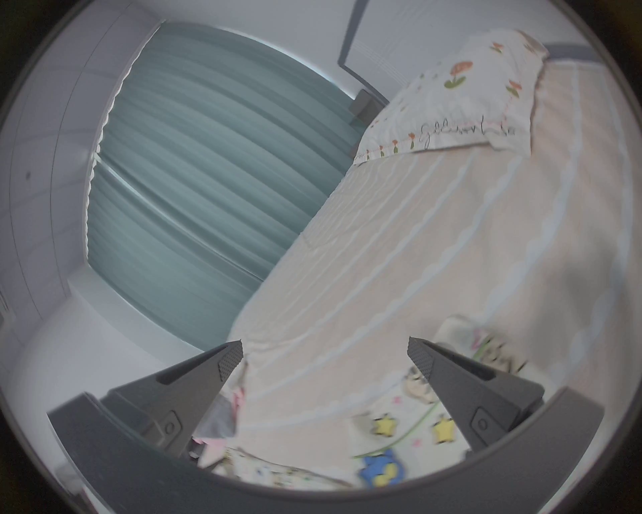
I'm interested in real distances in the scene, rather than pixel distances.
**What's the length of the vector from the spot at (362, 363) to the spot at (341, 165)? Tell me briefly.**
I'd say 4.4 feet.

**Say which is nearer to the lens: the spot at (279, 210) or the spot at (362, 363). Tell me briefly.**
Going with the spot at (362, 363).

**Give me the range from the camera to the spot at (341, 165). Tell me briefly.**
4.0 feet.

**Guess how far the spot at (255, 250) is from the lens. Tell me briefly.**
Somewhere near 4.6 feet.

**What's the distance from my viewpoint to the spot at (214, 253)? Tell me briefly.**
4.6 feet.

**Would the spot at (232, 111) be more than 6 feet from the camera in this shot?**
No.

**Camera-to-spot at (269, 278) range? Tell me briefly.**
Maybe 3.6 feet.

